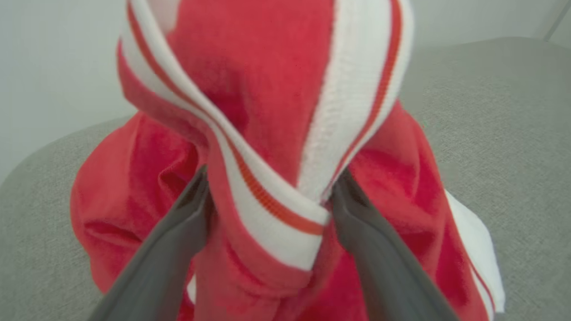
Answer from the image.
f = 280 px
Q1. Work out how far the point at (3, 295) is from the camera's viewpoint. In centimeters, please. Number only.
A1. 13.8

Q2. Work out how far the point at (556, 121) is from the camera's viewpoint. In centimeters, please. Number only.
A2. 28.9

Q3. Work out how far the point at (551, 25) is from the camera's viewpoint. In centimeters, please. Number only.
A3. 79.9

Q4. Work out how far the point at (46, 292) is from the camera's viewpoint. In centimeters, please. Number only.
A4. 14.1

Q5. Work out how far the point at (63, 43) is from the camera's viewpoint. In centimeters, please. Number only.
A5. 32.4

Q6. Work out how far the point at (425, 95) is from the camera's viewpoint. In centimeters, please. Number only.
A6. 31.3

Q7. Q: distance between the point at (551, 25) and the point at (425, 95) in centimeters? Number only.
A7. 84.2

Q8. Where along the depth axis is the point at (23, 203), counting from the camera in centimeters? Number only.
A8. 18.4

